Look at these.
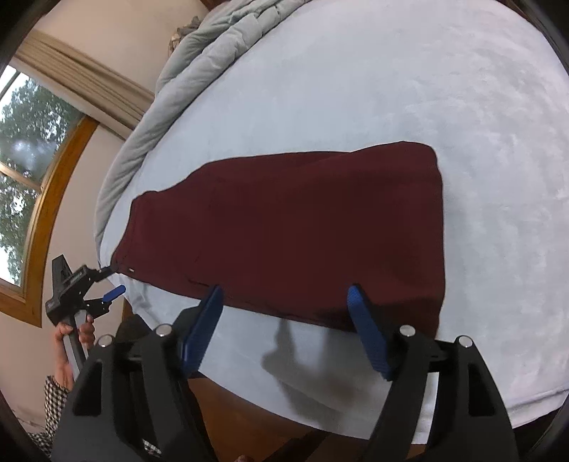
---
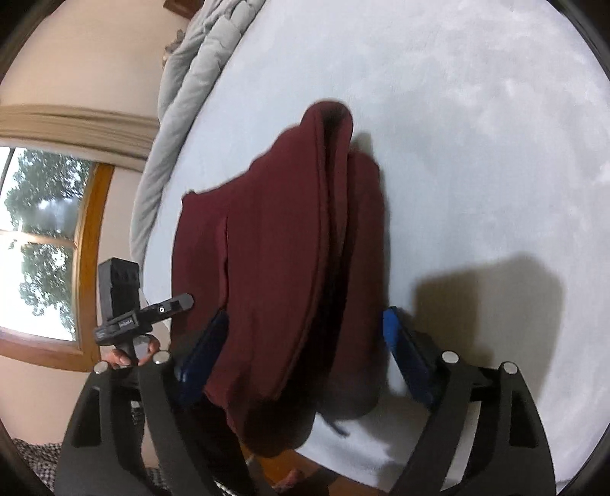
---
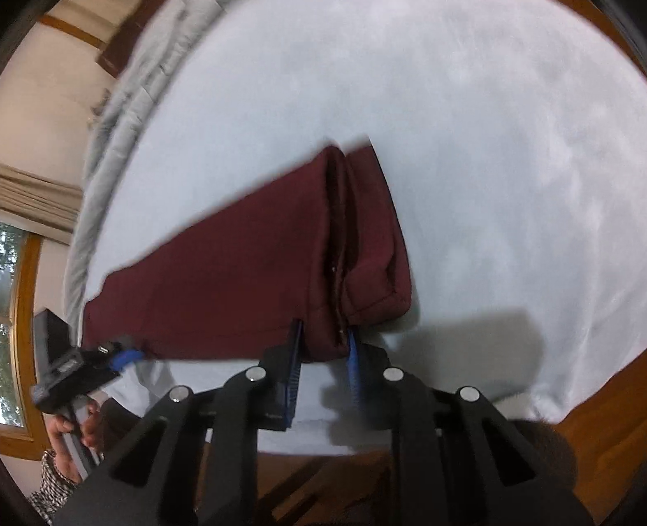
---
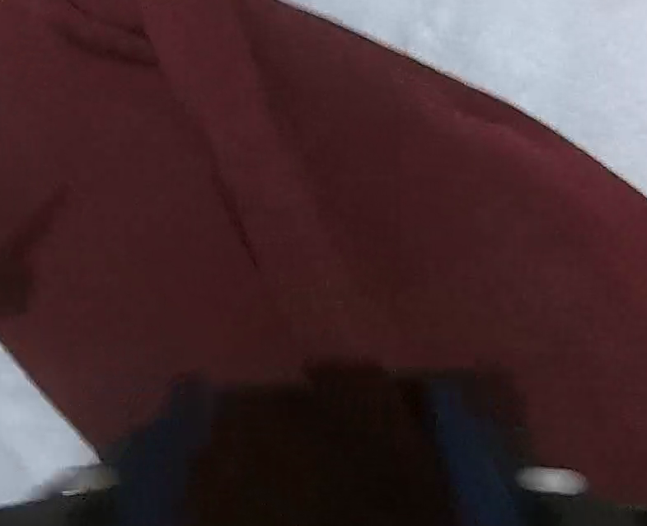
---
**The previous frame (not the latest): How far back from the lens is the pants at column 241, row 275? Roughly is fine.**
20cm

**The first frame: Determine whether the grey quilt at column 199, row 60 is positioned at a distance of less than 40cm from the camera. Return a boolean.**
false

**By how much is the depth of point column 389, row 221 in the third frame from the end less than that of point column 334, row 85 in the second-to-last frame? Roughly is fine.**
5cm

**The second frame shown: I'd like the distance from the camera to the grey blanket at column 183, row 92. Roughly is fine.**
61cm

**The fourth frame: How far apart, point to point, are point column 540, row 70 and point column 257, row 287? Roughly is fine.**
14cm

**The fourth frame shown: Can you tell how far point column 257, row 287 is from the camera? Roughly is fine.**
17cm

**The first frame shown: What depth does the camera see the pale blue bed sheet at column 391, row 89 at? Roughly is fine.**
23cm

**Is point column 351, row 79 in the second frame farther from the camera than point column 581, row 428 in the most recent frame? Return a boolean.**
true

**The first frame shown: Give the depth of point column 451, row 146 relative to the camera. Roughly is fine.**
16cm

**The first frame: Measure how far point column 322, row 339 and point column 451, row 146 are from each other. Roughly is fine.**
23cm

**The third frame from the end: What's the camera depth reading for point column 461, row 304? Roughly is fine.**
11cm

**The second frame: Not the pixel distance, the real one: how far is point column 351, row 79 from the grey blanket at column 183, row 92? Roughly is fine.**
73cm

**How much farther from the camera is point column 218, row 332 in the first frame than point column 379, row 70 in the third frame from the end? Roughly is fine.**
8cm

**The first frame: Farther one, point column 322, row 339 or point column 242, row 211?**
point column 242, row 211

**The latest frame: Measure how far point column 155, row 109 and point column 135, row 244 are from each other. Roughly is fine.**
7cm

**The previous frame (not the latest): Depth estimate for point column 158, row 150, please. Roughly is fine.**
47cm

